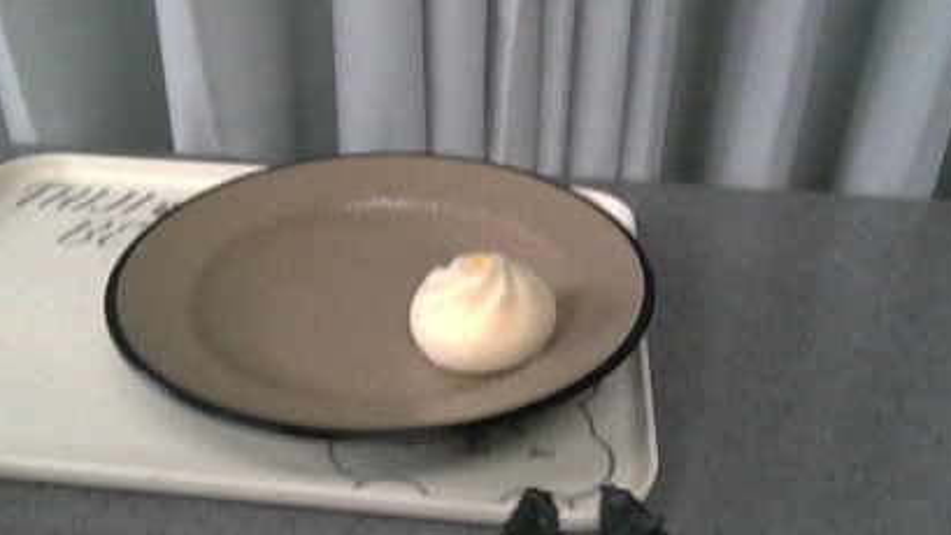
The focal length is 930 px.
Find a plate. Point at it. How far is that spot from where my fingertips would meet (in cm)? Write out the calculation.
Where the fingertips would meet: at (554, 515), depth ≈ 10.0 cm
Plate: at (261, 301), depth ≈ 41.5 cm
Ahead = object depth − fingertip depth = 41.5 − 10.0 = 31.5 cm
Right of the fingertips ≈ -10.7 cm
Down from the fingertips ≈ -2.5 cm
Straight-line distance = √(ahead² + right² + down²) = √(31.5² + (-10.7)² + (-2.5)²) = 33.4 cm
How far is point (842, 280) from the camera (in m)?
0.502
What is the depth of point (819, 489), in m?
0.359
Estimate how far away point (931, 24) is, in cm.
53.3
